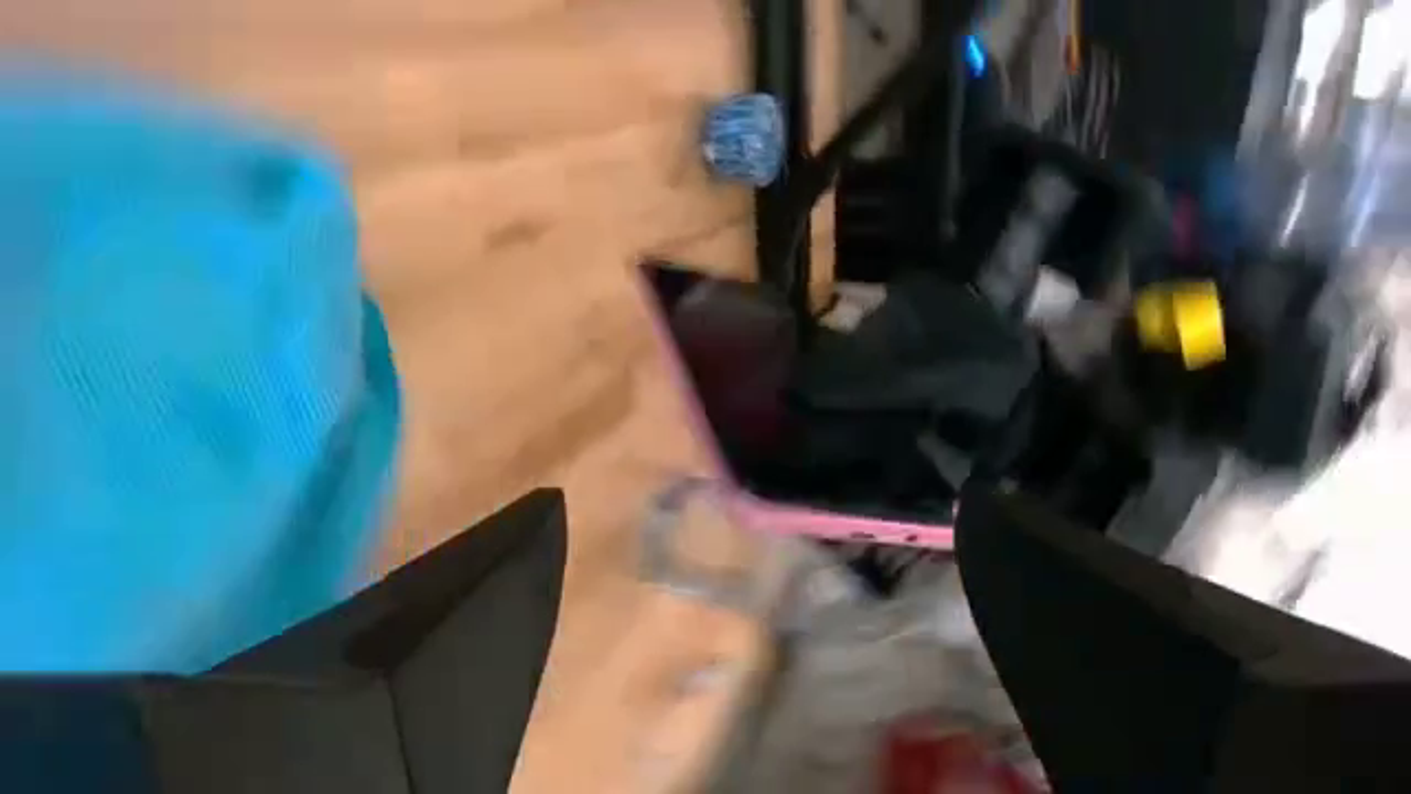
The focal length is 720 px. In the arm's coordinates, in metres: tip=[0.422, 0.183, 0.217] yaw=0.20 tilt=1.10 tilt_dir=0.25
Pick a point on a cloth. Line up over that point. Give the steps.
Cloth: pixel (179, 378)
Spot straight below the gripper: (143, 369)
Gap right in the image ~ 0.007 m
Gap up in the image ~ -0.005 m
Image right, in the arm's axes = (cos(yaw), sin(yaw)) = (cos(0.20), sin(0.20)) = (0.980, 0.199)
Image up, in the arm's axes = (-sin(yaw), cos(yaw)) = (-0.199, 0.980)
Move = gap right * image right + gap up * image up = 0.007 * (0.980, 0.199) + (-0.005) * (-0.199, 0.980) = (0.008, -0.004) m
Target = tip + move = (0.422, 0.183) + (0.008, -0.004) = (0.430, 0.179) m
Length of the move = sqrt(0.008**2 + (-0.004)**2) = 0.009 m
Lined up already (within 0.02 m)? 0.009 < 0.02, so yes
